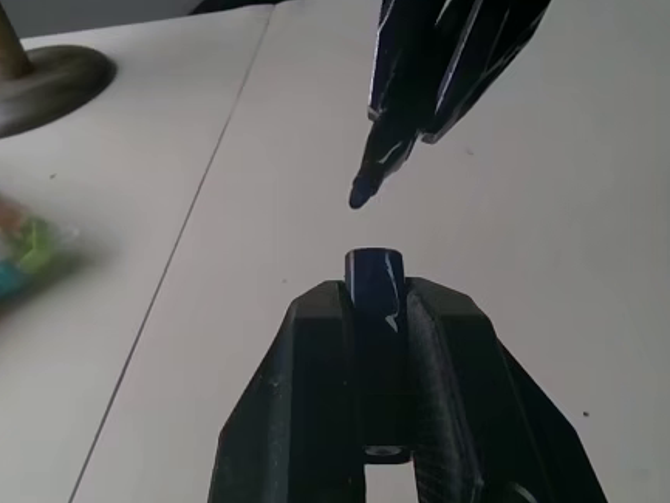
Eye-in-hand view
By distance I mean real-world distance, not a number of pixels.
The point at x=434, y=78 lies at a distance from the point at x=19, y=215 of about 245 millimeters.
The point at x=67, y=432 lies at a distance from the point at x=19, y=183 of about 209 millimeters.
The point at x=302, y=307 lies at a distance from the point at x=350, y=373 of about 15 millimeters.
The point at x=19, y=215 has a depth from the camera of 294 millimeters.
